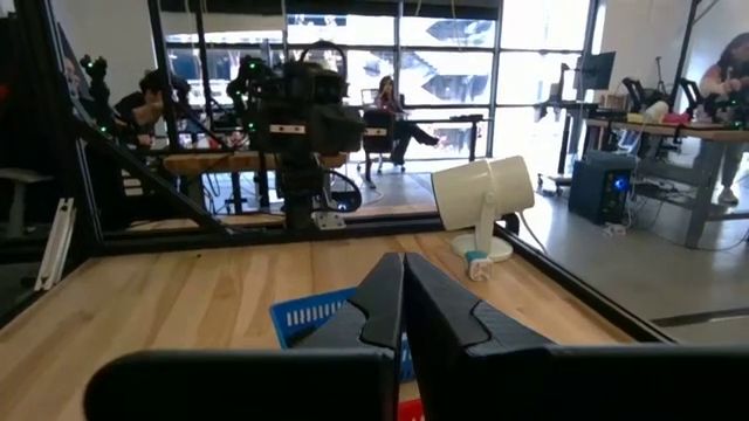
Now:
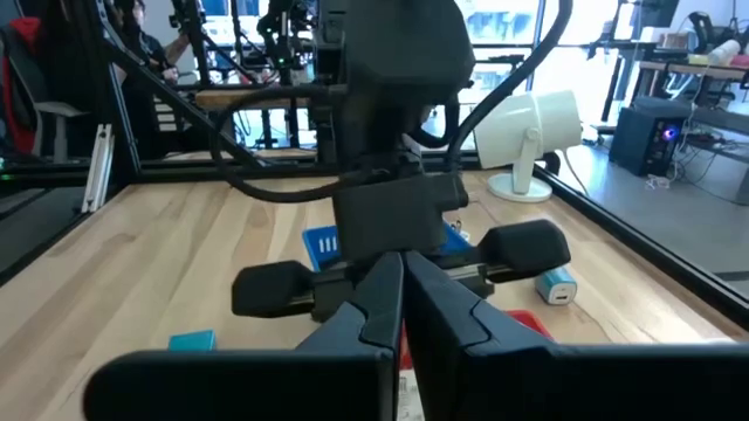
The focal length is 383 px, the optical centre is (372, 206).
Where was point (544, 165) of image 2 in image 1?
[504, 224]
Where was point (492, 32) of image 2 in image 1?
[452, 93]
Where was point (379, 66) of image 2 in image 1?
moved
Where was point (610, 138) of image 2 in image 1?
[567, 189]
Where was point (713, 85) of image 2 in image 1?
[651, 140]
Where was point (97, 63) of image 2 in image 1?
[64, 138]
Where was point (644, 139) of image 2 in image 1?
[598, 190]
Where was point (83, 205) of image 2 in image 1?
[37, 282]
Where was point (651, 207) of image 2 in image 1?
[611, 254]
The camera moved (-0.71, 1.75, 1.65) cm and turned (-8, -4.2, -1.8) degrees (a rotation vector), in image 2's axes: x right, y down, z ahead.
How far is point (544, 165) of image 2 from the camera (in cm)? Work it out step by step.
Match in image 1: (504, 224)
Lens distortion: small
Corrected for the turn = (504, 224) rotated by (8, 4.2, 1.8) degrees = (537, 175)
Disparity in y = 175 - 165 = 10 px
Pixels from centre = 175 - 206 = -31 px
Depth = (focal length * move down - pixels from centre * move ahead) / disparity = (383 * 1.75 - (-31) * 1.65) / 10 = (670.25 - (-51.15)) / 10 = 721.4 / 10 = 72.1 cm
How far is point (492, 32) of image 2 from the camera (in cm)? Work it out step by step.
Match in image 1: (452, 93)
Lens distortion: small
Corrected for the turn = (452, 93) rotated by (8, 4.2, 1.8) degrees = (492, 32)
Disparity in x = 492 - 492 = 0 px, too small to triangulate
Depth ~ 417.6 cm
